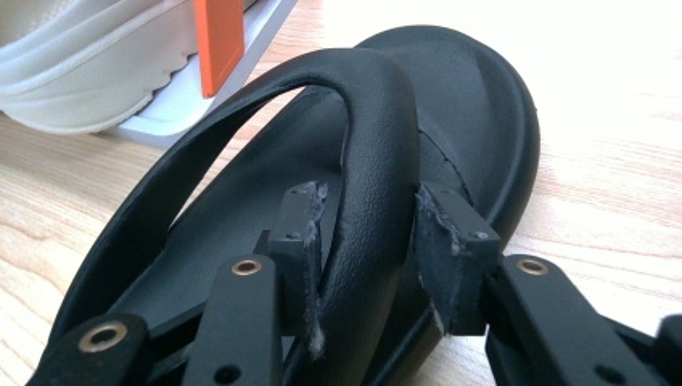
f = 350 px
How far does the point at (89, 193) lie from the point of view of this shot?

Estimated at 19.1cm.

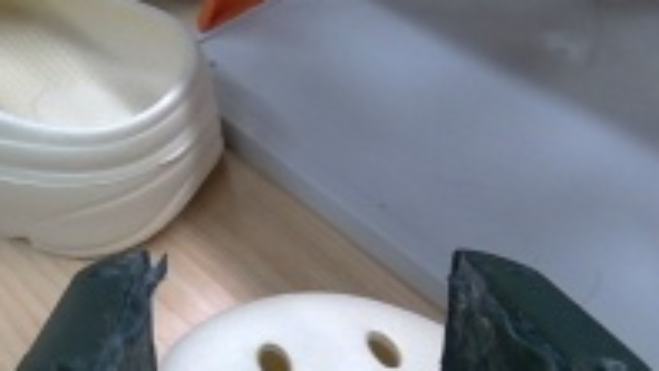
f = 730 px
How far does the point at (573, 128) lie from the point of view of this shot?

Estimated at 29.0cm.

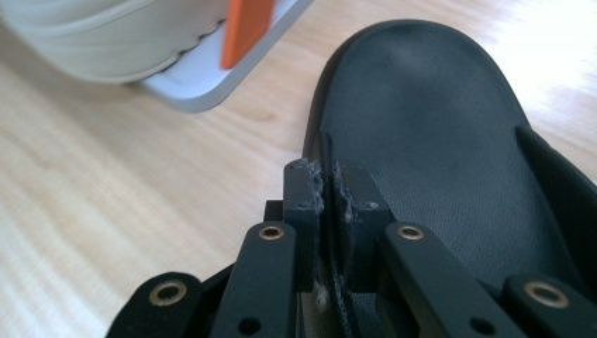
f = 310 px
How far does the point at (166, 188) lie from the point of view of this shot?

Estimated at 15.8cm.

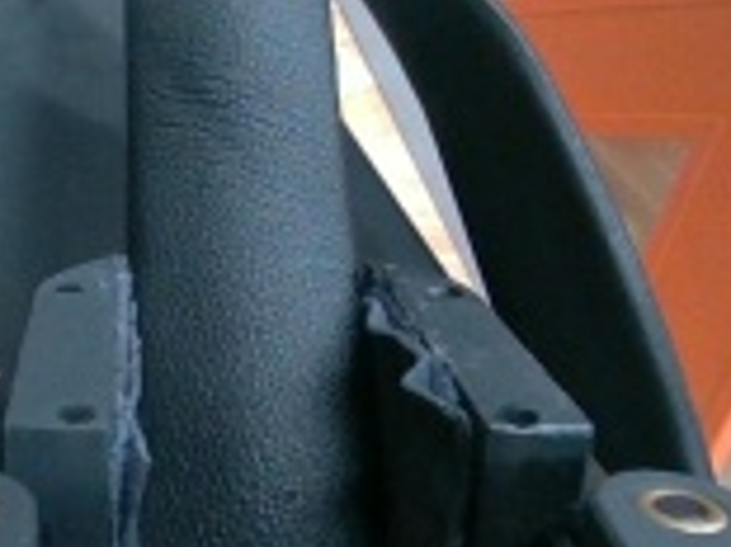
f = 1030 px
How far does the point at (374, 87) lie from the point of view of this shot?

Estimated at 27.5cm.

